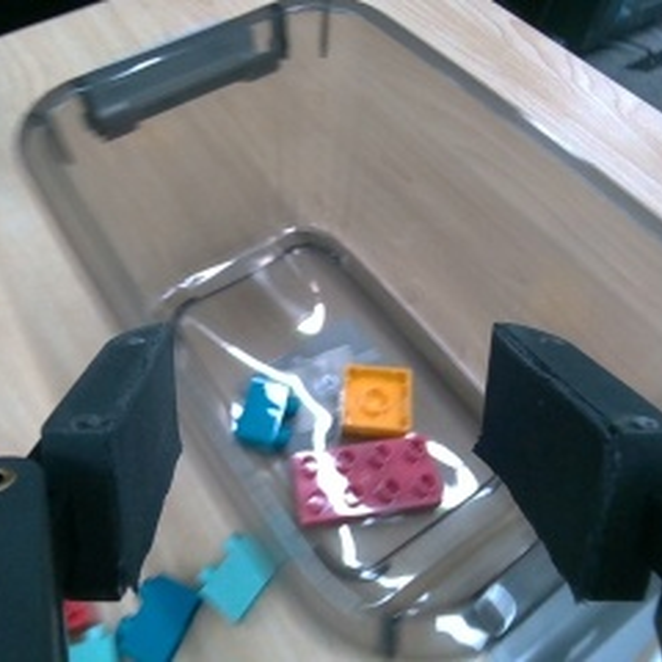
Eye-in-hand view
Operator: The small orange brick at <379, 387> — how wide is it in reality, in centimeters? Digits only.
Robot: 3.2
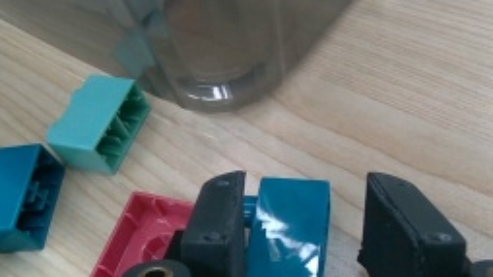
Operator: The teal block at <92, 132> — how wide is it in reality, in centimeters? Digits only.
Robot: 2.4
